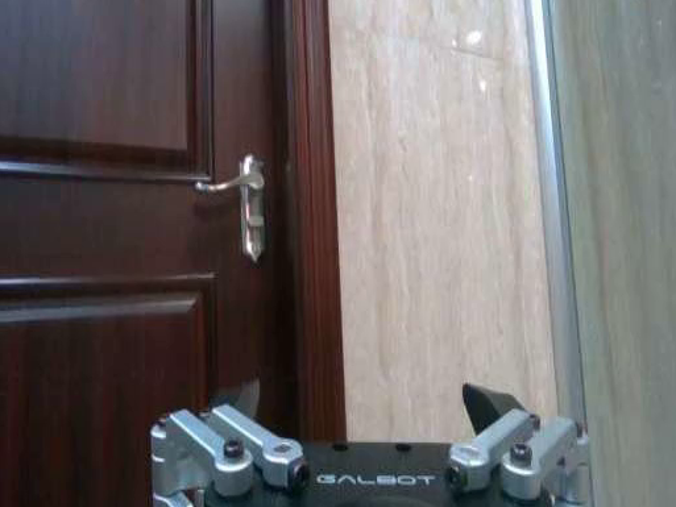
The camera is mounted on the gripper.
Q1. is the camera less than 1000 mm away from the dark wooden door at <71, 233>
A1. yes

Q2. Answer this for the image: point <57, 318> closer to the camera than the metal lever handle at <245, 194>?
A2. yes

Q3. which one is more distant point <40, 15> or point <662, 469>
A3. point <662, 469>

Q4. farther from camera: point <619, 277> or point <434, 59>?
A4. point <619, 277>

Q5. What's the spatial distance between the dark wooden door at <71, 233> and the metal lever handle at <245, 194>?
A5. about 277 mm

